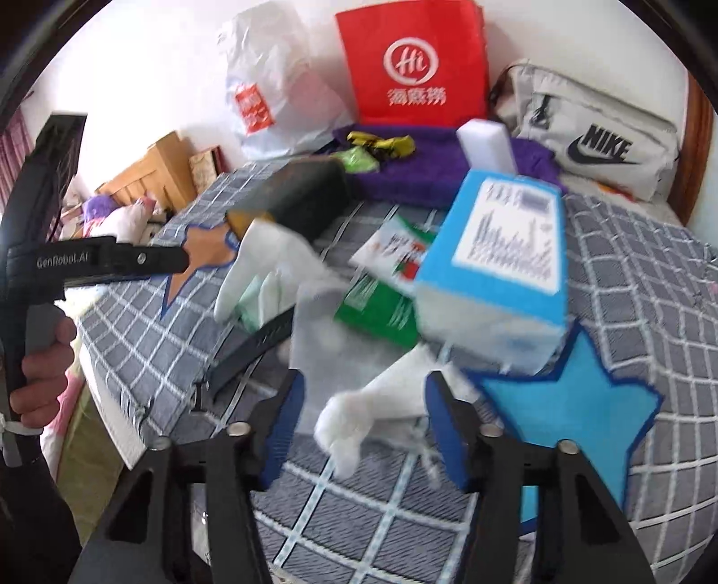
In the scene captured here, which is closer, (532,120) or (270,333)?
(270,333)

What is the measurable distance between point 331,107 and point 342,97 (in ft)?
0.20

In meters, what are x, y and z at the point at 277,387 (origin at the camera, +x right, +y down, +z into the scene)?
(-0.061, 0.056, 0.180)

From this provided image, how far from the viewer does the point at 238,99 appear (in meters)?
0.36

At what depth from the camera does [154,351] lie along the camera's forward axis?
220 millimetres

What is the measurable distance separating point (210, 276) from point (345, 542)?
28.3cm

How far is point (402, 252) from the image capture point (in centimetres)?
21.0

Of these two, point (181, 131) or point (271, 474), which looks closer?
point (271, 474)

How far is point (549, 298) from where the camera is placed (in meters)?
0.12

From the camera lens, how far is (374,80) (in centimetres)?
35.1

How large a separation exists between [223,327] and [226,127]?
75.4 cm

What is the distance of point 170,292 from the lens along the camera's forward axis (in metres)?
0.27

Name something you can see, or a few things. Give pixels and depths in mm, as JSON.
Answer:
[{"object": "crumpled white glove", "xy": [373, 404], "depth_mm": 146}]

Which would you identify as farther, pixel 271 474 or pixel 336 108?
pixel 336 108

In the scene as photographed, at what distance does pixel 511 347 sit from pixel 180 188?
1055mm

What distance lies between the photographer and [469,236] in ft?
0.52

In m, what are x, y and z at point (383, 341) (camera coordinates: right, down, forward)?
(0.012, 0.023, 0.181)

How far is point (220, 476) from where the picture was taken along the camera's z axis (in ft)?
0.17
